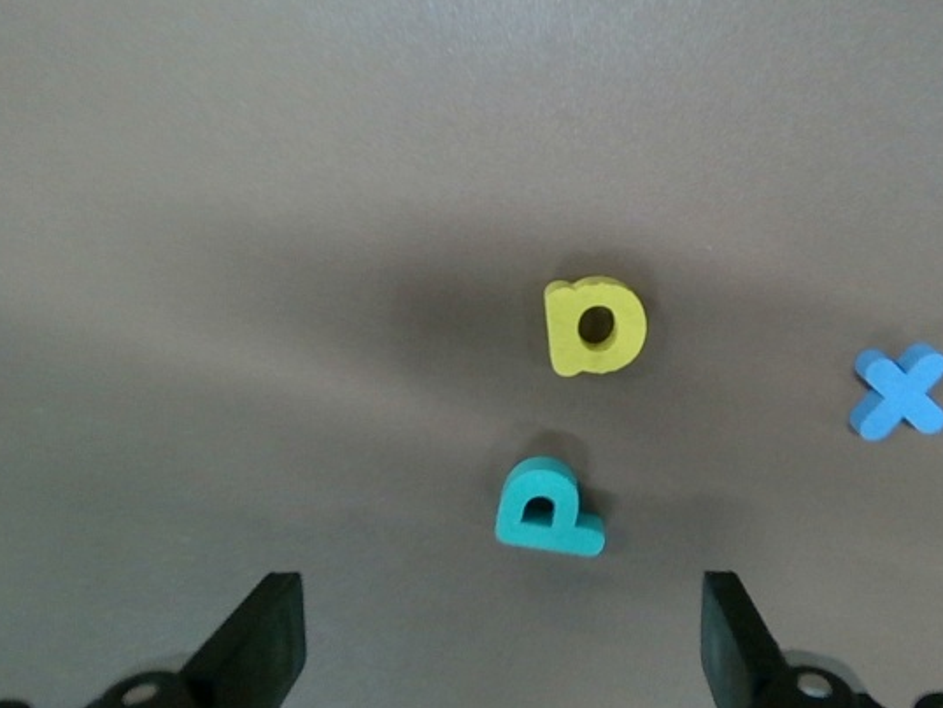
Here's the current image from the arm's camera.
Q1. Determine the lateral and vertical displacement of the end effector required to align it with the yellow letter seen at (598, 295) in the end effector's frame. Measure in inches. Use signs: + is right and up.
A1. [+0.9, +2.8]

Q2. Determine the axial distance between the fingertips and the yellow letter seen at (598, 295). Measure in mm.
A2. 11

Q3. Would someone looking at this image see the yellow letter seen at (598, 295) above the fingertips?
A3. yes

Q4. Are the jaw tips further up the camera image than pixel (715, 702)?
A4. yes

